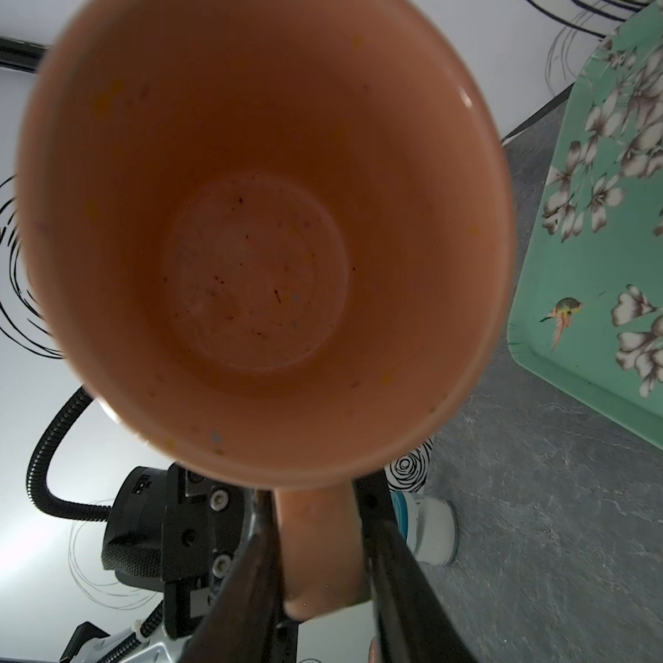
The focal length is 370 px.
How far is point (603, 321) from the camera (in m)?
0.322
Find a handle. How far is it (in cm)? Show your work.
Pixel: (323, 551)
Edges: (281, 555), (362, 547)
Apparent size = √((362 - 281)² + (555 - 547)²) = 81 px
Real size ≈ 1.7 cm
Depth = focal length · real size / apparent size = 370 · 1.7 / 81 = 7.8 cm
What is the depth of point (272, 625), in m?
0.077
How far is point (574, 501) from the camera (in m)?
0.327
